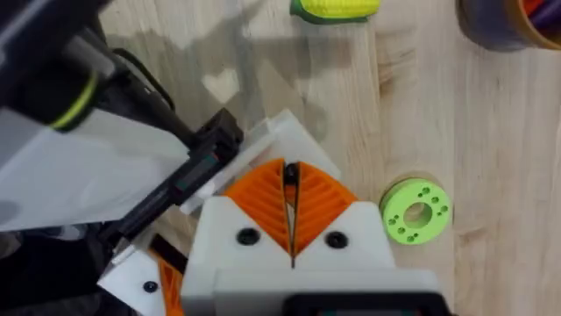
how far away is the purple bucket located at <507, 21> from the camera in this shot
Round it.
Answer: roughly 29 cm
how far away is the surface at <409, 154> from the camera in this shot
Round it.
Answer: roughly 40 cm
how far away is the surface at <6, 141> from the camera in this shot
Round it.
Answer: roughly 9 cm
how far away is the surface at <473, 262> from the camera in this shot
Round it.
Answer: roughly 46 cm
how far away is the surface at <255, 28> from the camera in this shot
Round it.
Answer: roughly 34 cm
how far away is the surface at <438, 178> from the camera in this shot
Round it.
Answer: roughly 41 cm
